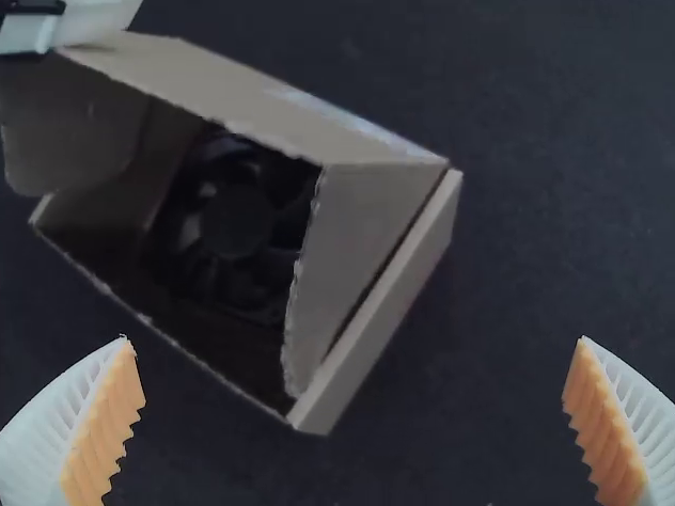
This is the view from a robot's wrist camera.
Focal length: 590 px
From the viewpoint of this photo, the fan at (237, 237) is 13 inches away.
From the viewpoint of this photo, the spot at pixel (560, 29) is 15 inches away.
From the viewpoint of this photo, the spot at pixel (486, 262) is 13 inches away.
From the viewpoint of this photo, the spot at pixel (387, 29) is 16 inches away.
From the viewpoint of this photo, the spot at pixel (0, 208) is 15 inches away.
From the viewpoint of this photo, the spot at pixel (134, 180) is 13 inches away.
From the lens, the spot at pixel (627, 474) is about 4 inches away.
